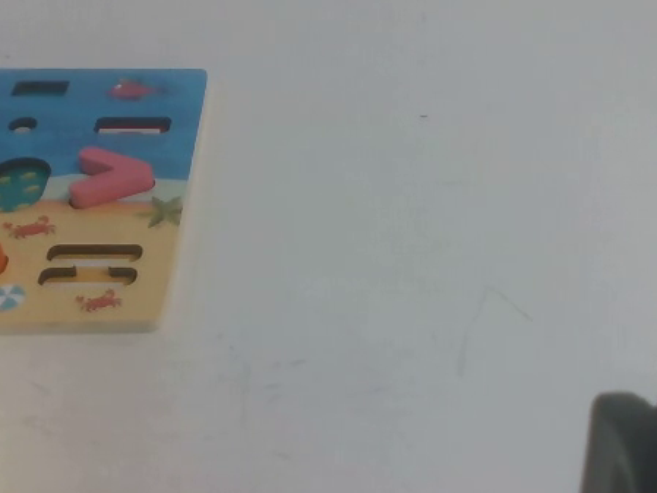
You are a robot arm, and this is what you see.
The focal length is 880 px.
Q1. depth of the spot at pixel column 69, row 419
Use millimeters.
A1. 273

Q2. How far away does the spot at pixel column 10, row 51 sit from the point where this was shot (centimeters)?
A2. 46.0

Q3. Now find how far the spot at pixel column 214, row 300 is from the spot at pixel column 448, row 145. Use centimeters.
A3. 13.7

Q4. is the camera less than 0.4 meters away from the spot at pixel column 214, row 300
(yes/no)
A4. yes

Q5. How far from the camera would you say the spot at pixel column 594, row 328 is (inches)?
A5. 11.9

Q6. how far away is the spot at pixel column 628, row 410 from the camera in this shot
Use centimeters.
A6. 10.8

